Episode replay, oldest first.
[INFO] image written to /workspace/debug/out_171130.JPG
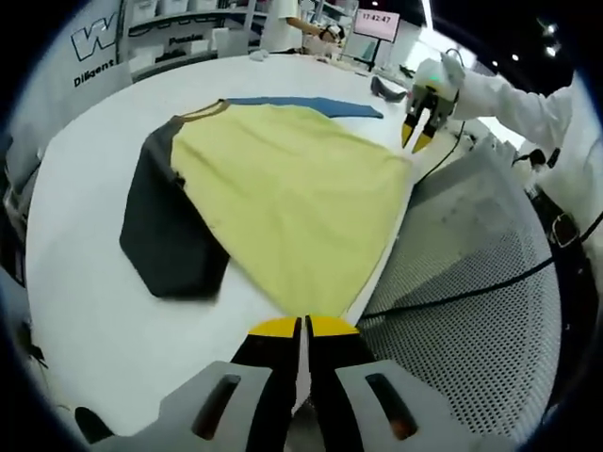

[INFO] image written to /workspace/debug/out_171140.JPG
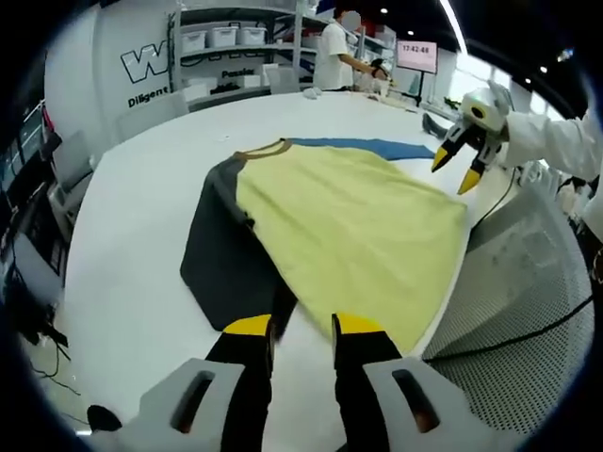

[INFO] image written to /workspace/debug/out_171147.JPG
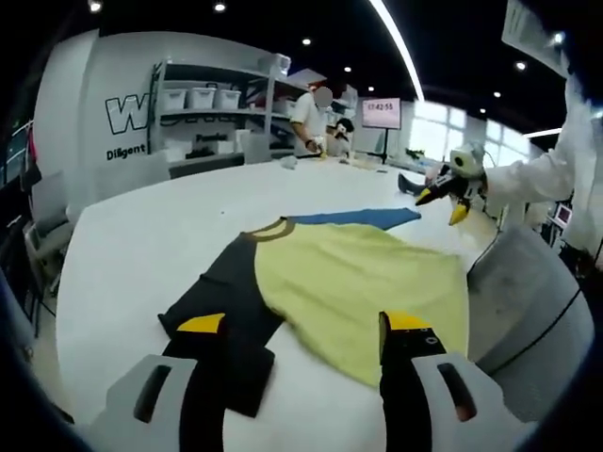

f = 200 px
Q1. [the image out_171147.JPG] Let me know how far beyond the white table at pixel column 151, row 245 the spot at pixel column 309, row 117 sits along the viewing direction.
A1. approximately 48.6 inches

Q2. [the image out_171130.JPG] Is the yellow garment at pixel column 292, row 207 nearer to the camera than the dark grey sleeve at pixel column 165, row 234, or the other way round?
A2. the dark grey sleeve

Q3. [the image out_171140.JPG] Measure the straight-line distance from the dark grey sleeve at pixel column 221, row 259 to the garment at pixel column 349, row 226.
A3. approximately 6.3 inches

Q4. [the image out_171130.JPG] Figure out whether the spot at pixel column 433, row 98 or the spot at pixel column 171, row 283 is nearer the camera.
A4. the spot at pixel column 171, row 283

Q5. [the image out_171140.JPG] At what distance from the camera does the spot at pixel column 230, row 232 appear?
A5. approximately 9.2 inches

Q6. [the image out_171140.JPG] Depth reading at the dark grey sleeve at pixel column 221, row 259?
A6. approximately 8.1 inches

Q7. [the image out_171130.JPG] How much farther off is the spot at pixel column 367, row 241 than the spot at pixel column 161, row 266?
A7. approximately 2.9 inches

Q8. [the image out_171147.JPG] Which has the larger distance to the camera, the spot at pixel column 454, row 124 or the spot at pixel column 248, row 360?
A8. the spot at pixel column 454, row 124

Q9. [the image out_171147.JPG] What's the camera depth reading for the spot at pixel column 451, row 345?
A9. approximately 6.9 inches

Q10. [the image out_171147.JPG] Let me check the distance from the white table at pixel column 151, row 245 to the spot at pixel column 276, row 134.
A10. approximately 138.2 inches

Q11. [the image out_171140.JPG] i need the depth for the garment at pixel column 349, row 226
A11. approximately 10.0 inches

